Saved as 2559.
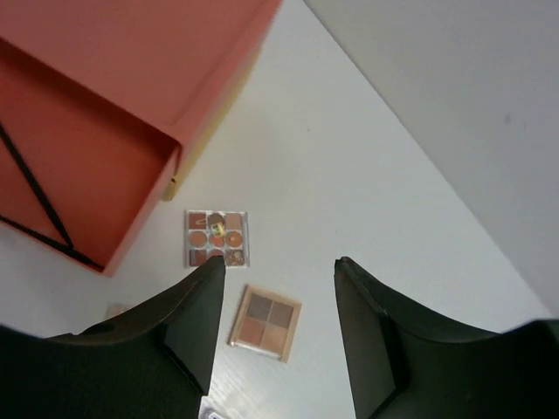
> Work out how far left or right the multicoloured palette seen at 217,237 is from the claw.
7.4 cm left
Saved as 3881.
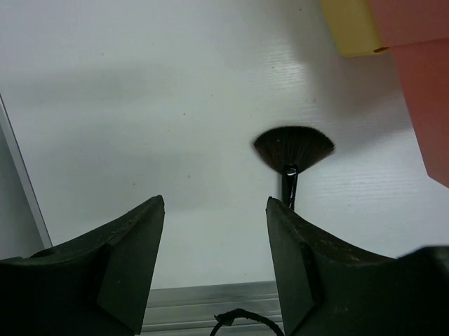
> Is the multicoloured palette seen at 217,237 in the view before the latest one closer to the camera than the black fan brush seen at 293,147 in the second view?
no
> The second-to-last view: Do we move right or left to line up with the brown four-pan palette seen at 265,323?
left
